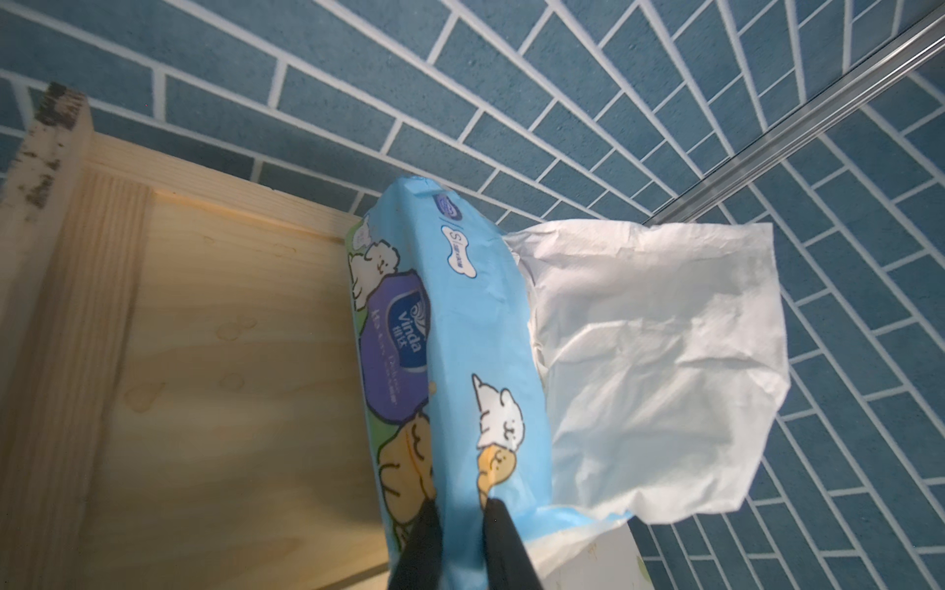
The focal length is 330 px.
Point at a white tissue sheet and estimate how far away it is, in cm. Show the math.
Location: (657, 324)
Opposite edges: (637, 224), (677, 520)
Apparent size = sqrt((677 - 637)^2 + (520 - 224)^2) = 299 px
Actual size: about 12.5 cm
Distance = focal length * actual size / apparent size = 330 * 12.5 / 299 = 13.8 cm
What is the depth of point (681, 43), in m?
0.30
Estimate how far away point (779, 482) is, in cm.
47.2
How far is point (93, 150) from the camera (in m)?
0.12
